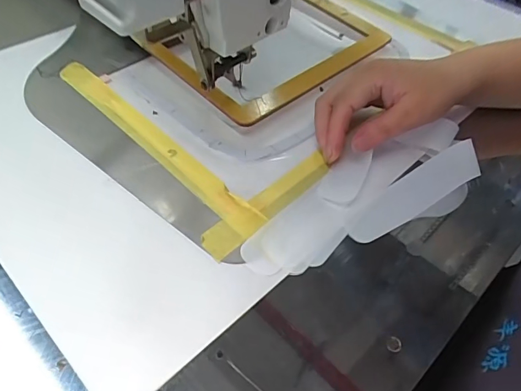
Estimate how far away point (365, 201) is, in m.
0.307
